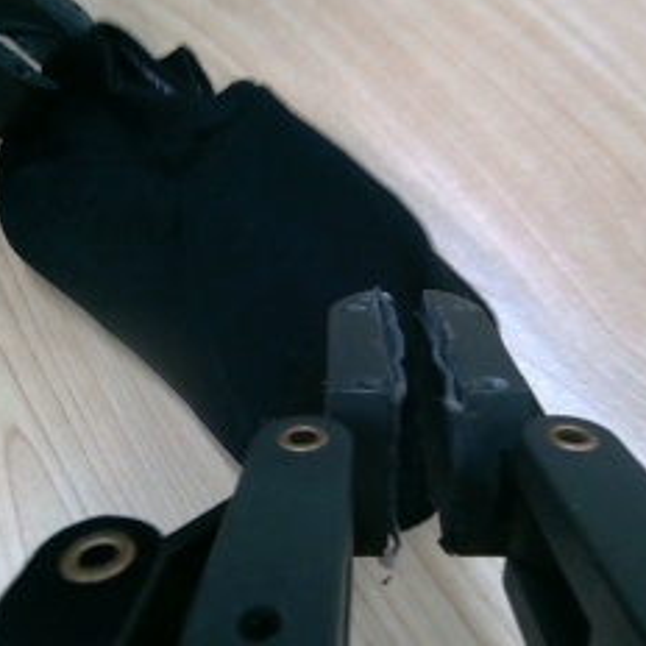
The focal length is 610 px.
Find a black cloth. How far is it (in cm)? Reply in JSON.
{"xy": [187, 207], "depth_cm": 18.6}
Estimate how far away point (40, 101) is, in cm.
20.2
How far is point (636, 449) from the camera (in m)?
0.139
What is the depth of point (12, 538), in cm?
15.7
